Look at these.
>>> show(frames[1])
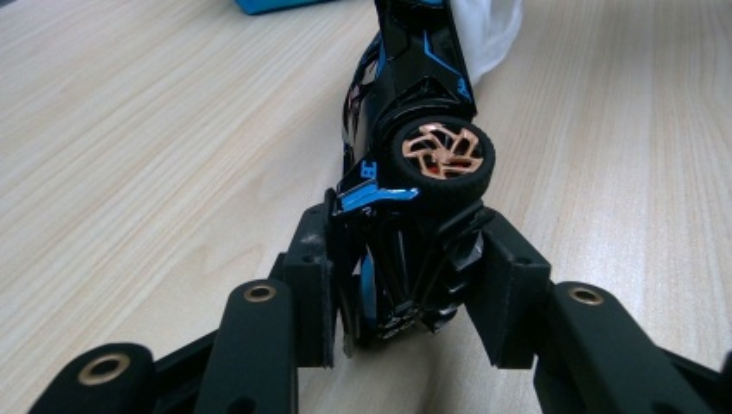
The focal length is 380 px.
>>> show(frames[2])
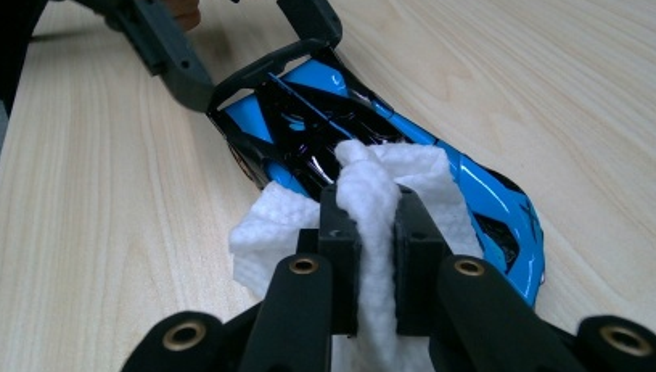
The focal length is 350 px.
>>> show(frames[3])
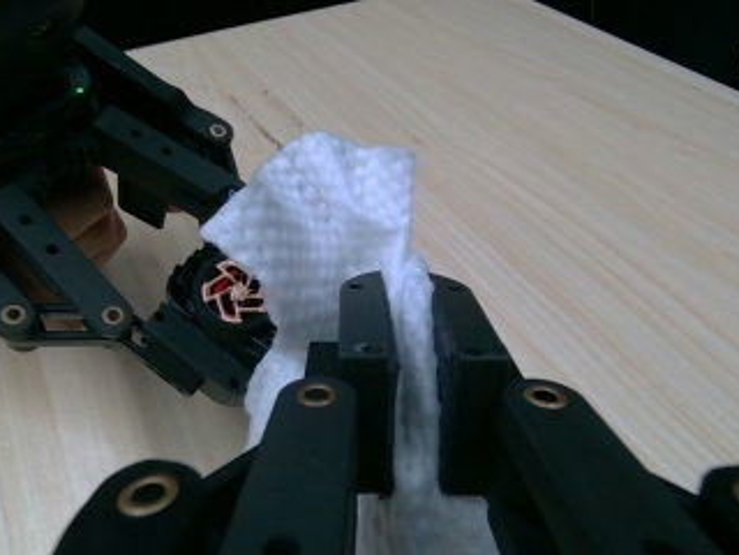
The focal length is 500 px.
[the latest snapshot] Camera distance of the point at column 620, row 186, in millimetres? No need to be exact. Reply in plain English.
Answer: The point at column 620, row 186 appears at a camera distance of 304 millimeters.
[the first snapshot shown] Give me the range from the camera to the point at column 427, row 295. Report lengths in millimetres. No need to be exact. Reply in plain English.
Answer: The range from the camera to the point at column 427, row 295 is 77 millimeters.
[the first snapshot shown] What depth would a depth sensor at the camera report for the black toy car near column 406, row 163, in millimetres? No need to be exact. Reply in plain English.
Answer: In camera coordinates, the black toy car near column 406, row 163 has a depth of 67 millimeters.
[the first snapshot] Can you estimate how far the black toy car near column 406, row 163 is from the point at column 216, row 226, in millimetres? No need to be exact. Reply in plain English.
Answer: The actual distance between the point at column 216, row 226 and the black toy car near column 406, row 163 is close to 113 millimeters.
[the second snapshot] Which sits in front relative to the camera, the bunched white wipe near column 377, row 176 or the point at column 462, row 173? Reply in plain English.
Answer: Depth-wise, of the bunched white wipe near column 377, row 176 and the point at column 462, row 173, the nearer is the bunched white wipe near column 377, row 176.
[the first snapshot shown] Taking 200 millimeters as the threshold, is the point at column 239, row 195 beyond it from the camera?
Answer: No.
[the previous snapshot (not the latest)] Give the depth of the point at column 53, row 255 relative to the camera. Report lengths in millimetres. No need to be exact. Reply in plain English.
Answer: Relative to the camera, the point at column 53, row 255 sits at a depth of 152 millimeters.
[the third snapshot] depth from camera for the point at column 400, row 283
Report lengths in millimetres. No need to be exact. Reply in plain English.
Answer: The z-distance from the camera to the point at column 400, row 283 is 102 millimeters.
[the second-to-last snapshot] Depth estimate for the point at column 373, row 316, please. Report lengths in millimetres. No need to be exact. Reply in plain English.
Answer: As far as I can tell, the point at column 373, row 316 is 77 millimeters from the camera.
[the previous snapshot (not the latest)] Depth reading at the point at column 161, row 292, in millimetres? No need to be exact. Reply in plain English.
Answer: Along the camera's viewing axis, the point at column 161, row 292 is 137 millimeters out.
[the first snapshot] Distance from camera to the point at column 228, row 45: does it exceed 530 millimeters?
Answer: No.
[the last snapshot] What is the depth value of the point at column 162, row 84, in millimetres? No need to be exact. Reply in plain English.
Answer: From the lens, the point at column 162, row 84 is about 155 millimeters away.
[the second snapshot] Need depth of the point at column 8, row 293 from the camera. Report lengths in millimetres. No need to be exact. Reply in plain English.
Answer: From where the picture was taken, the point at column 8, row 293 is about 143 millimeters away.
